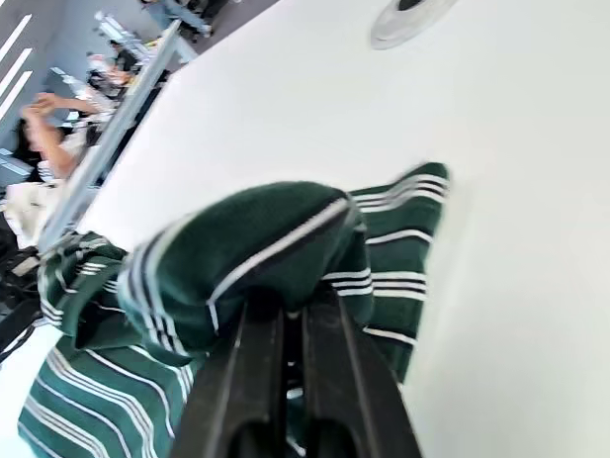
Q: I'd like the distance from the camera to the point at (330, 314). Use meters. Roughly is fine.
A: Around 0.07 m
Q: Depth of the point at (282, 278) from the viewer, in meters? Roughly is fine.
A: Around 0.07 m
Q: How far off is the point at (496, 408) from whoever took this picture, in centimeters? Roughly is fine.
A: Around 11 cm
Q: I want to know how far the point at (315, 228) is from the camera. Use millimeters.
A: Around 73 mm
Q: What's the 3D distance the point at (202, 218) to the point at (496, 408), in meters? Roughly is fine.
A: Around 0.13 m
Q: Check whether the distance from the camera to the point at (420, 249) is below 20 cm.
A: Yes
